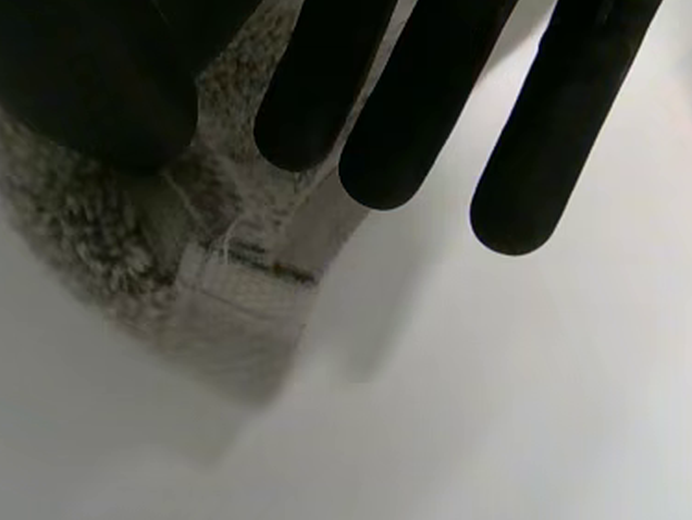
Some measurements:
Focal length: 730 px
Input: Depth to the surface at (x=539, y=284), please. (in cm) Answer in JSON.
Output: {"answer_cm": 21.4}
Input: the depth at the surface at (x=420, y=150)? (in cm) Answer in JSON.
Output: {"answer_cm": 13.0}
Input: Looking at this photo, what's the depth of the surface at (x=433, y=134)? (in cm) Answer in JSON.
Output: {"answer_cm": 13.0}
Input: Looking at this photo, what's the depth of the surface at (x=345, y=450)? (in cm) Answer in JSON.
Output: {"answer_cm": 16.5}
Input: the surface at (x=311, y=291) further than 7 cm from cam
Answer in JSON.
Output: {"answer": true}
